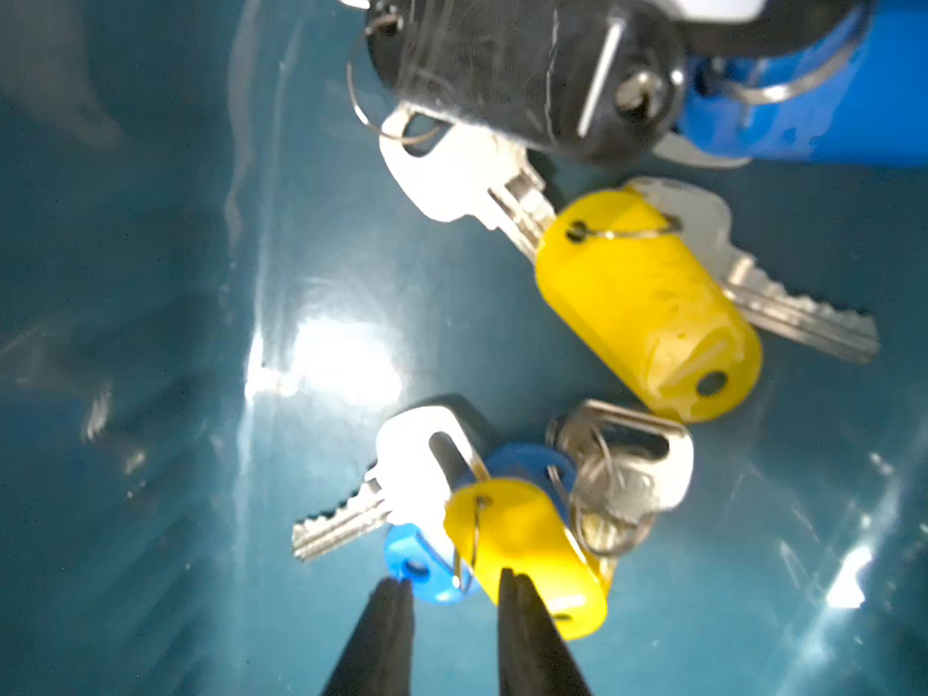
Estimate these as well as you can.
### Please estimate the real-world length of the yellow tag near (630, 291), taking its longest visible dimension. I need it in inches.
Approximately 1.8 in.

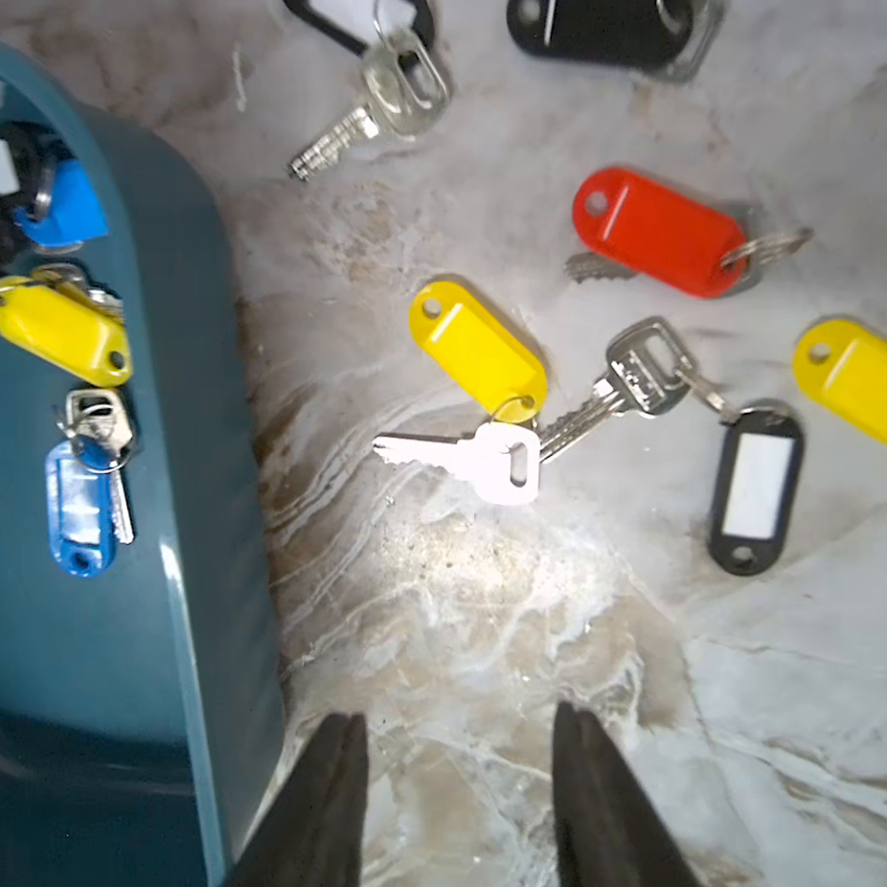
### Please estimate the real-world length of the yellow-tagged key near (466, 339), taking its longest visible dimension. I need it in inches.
Approximately 1.9 in.

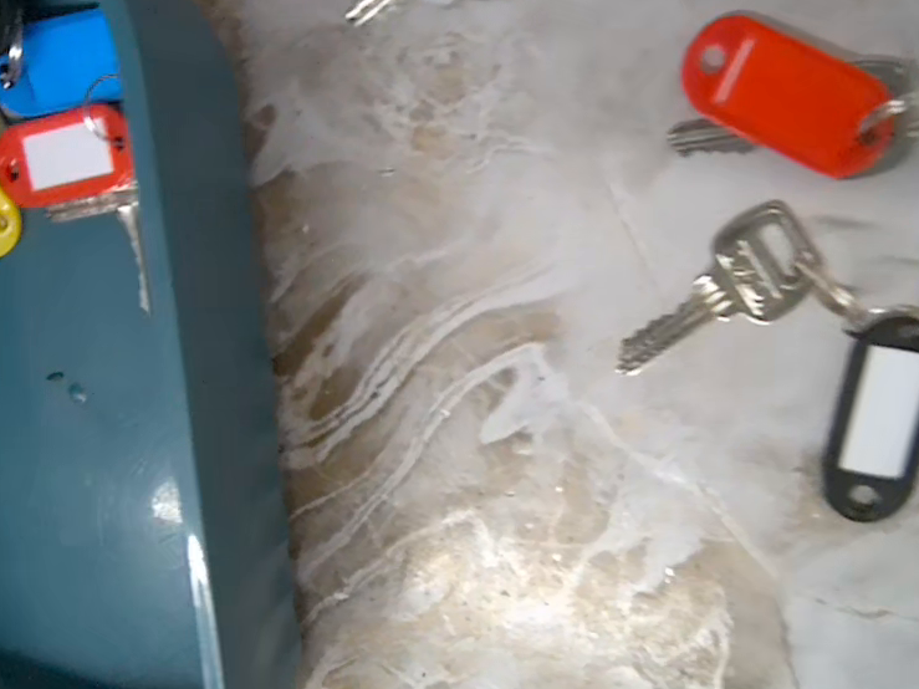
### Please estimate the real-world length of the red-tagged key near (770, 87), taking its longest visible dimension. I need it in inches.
Approximately 2.0 in.

